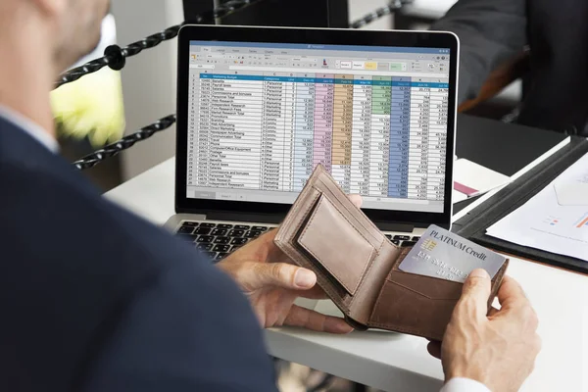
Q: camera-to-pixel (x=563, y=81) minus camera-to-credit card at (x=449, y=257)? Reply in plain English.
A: Taking the credit card at (x=449, y=257) as the reference, pixel (x=563, y=81) is farther away by 67.4 cm.
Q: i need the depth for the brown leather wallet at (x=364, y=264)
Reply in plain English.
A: In this image, the depth of the brown leather wallet at (x=364, y=264) is roughly 110.2 cm.
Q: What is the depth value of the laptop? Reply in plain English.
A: The distance between the lens and the laptop is 122.9 cm.
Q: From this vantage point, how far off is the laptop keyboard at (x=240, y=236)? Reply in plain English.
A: Seen from the camera, the laptop keyboard at (x=240, y=236) lies at a depth of 122.2 cm.
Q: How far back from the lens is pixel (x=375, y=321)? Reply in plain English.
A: By my estimate, pixel (x=375, y=321) is 108.3 cm from the camera.
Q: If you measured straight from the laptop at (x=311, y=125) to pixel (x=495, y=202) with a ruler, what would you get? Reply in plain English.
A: Going straight from the laptop at (x=311, y=125) to pixel (x=495, y=202) covers 22.6 cm.
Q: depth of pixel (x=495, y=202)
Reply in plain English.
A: From the viewpoint of this photo, pixel (x=495, y=202) is 129.3 cm away.
